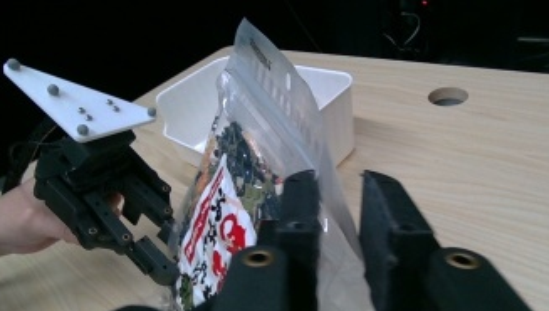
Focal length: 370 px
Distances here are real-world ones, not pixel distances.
Going straight from the spot at pixel <57, 177> to the spot at pixel <445, 289> covers 29.0 cm.
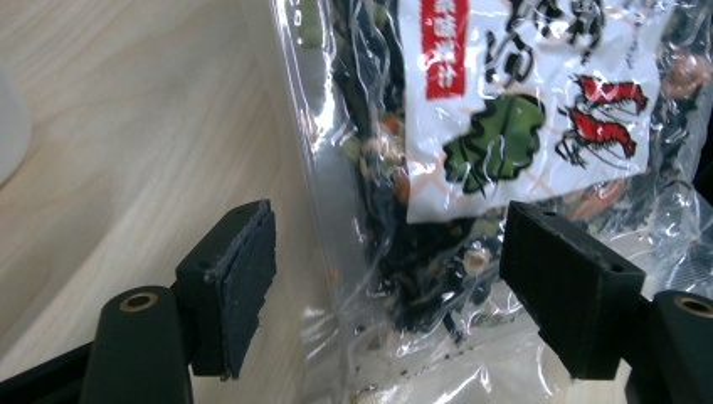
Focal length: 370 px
Going straight from the spot at pixel <347, 364> to the spot at pixel <15, 174> covers 11.5 cm.
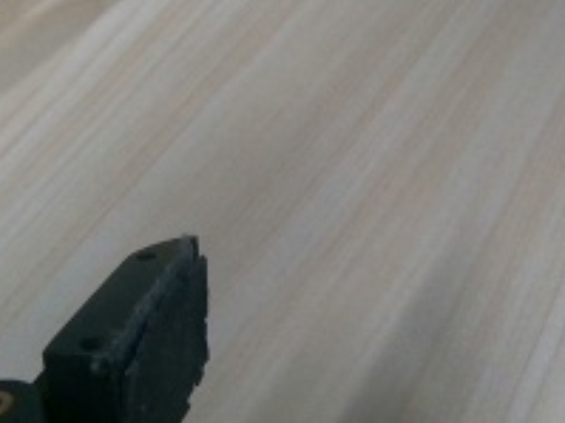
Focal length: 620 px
Going straight from the spot at pixel <63, 171> to the spot at pixel <237, 373> covers 6.8 cm.
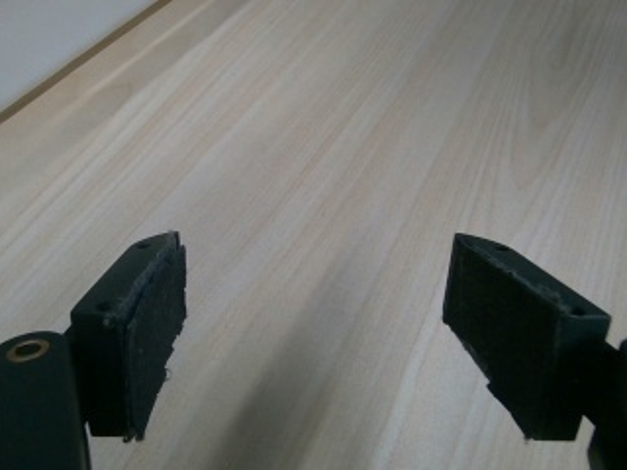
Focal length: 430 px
Going straight from the spot at pixel <149, 373> to the spot at pixel <224, 328> covers 6.6 cm.
